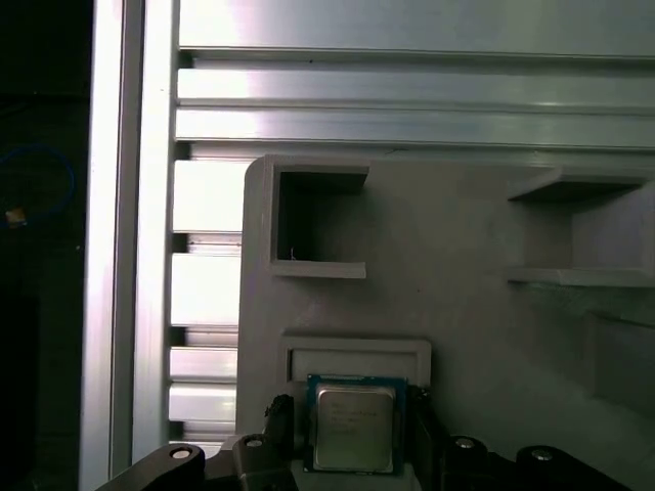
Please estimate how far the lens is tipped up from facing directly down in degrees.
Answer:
about 2°
